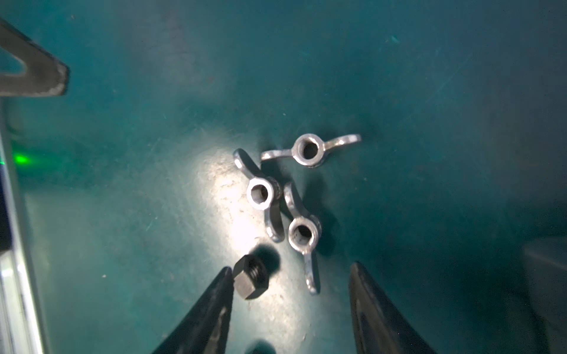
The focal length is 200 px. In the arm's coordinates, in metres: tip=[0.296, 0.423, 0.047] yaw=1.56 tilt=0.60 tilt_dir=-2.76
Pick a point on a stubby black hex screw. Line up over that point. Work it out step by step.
Stubby black hex screw: pixel (251, 280)
Where the gripper would land: (296, 260)
Gap right in the image ≈ -0.022 m
Gap up in the image ≈ -0.007 m
Image right, in the arm's axes = (cos(yaw), sin(yaw)) = (cos(1.56), sin(1.56)) = (0.011, 1.000)
Image up, in the arm's axes = (-sin(yaw), cos(yaw)) = (-1.000, 0.011)
Move = gap right · image right + gap up · image up = -0.022 · (0.011, 1.000) + (-0.007) · (-1.000, 0.011) = (0.007, -0.022) m
Goal = tip + move = (0.296, 0.423) + (0.007, -0.022) = (0.303, 0.401) m
Length of the move = √(0.007² + (-0.022)²) = 0.023 m
Already lined up (within 0.02 m)? 0.023 ≥ 0.02, so no
